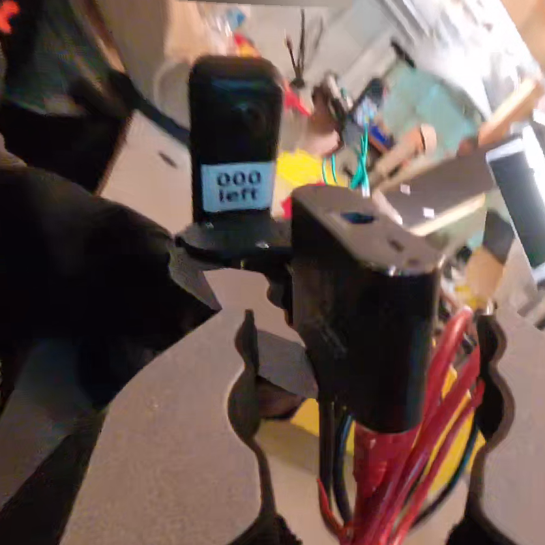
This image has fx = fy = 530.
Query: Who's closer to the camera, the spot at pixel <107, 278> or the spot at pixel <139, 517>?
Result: spot at pixel <139, 517>
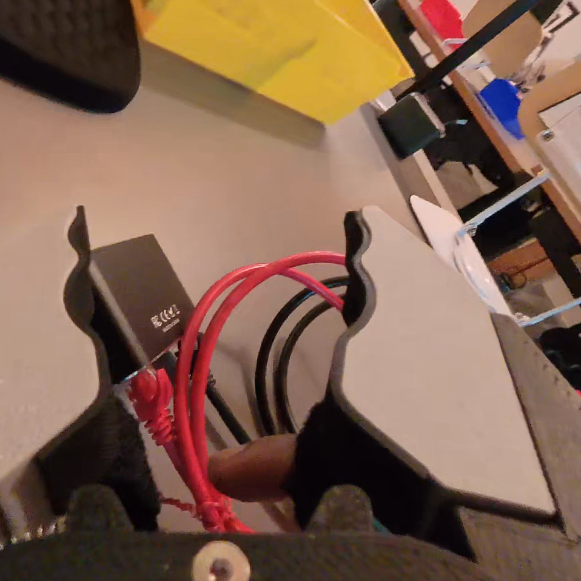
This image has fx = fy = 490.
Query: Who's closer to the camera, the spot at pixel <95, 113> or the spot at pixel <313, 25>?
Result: spot at pixel <95, 113>
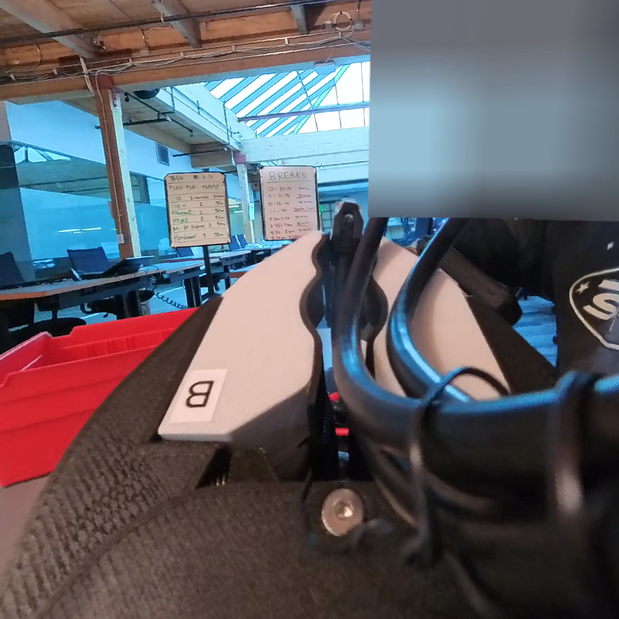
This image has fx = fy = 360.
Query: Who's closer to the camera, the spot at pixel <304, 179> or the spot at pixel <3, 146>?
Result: spot at pixel <304, 179>
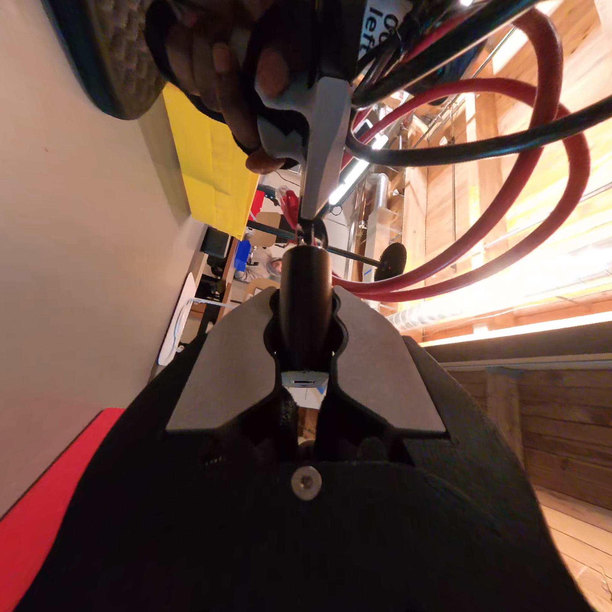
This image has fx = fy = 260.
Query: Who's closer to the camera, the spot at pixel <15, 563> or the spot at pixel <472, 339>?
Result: spot at pixel <15, 563>
